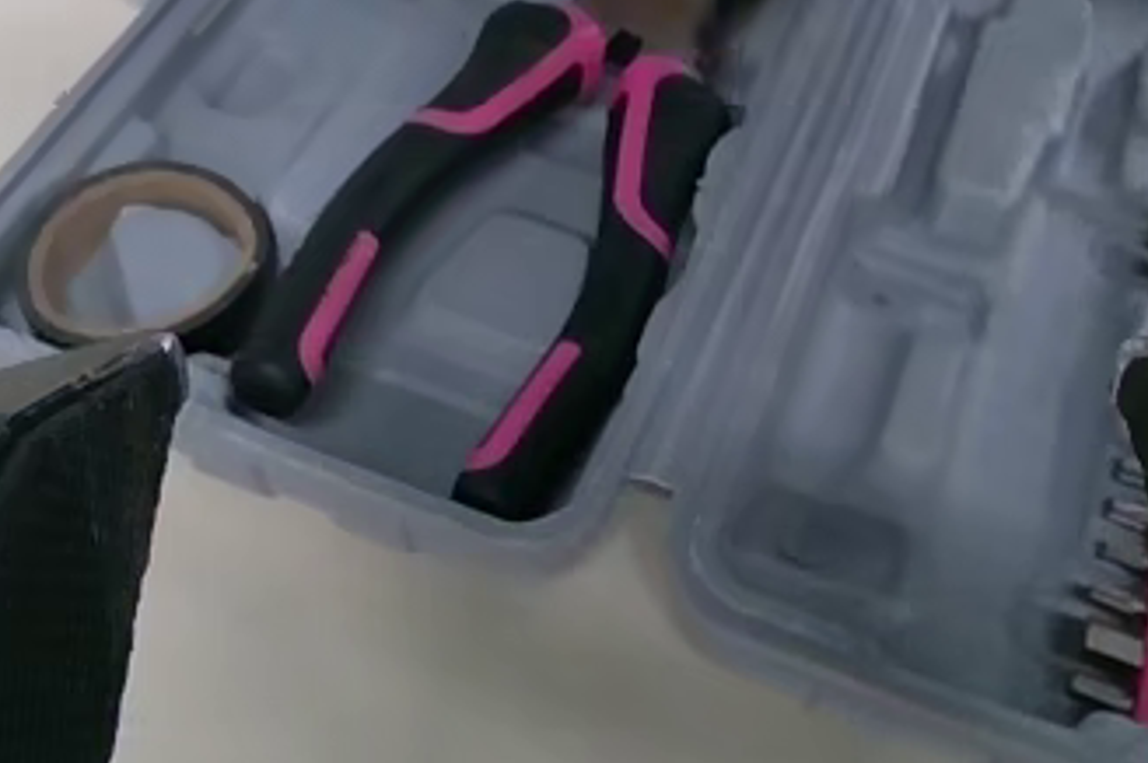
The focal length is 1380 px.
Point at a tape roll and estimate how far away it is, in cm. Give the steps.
Position in the image: (82, 218)
Endpoints: (28, 247), (273, 264)
Apparent span = sqrt((273 - 28)^2 + (264 - 247)^2) = 246 px
True span: about 4.2 cm
Depth = focal length * true span / apparent span = 1380 * 4.2 / 246 = 23.6 cm
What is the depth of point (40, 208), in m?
0.24
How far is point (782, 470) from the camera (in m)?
0.21
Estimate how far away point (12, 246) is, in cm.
23.7
